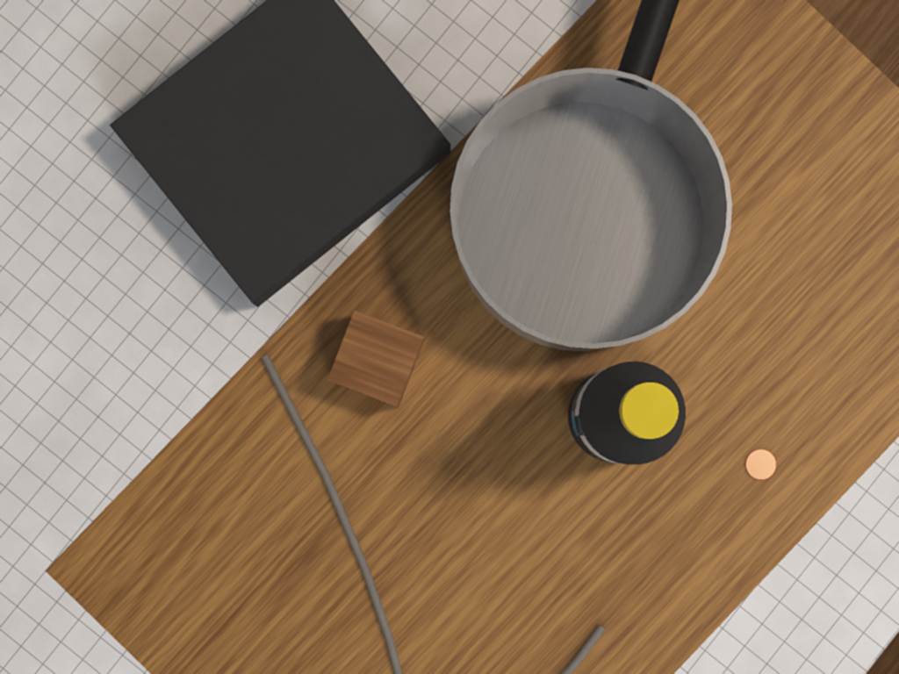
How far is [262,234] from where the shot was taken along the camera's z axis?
4.166ft

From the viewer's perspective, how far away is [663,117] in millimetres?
1275

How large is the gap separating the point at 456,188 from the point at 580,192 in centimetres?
12.2

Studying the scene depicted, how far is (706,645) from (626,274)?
24.4 cm

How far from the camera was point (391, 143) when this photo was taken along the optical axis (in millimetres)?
1273

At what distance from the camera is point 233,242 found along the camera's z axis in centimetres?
126.9

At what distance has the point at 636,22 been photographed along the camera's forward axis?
122.4 cm

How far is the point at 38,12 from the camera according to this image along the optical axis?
4.331ft

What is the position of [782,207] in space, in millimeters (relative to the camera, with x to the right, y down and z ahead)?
(216, -84, 1314)

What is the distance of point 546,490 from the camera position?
130.5 centimetres

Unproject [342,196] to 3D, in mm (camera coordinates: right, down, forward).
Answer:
(-67, -89, 1271)

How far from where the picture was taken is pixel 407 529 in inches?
51.31

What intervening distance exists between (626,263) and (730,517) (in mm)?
177

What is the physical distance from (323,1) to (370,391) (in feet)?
0.816
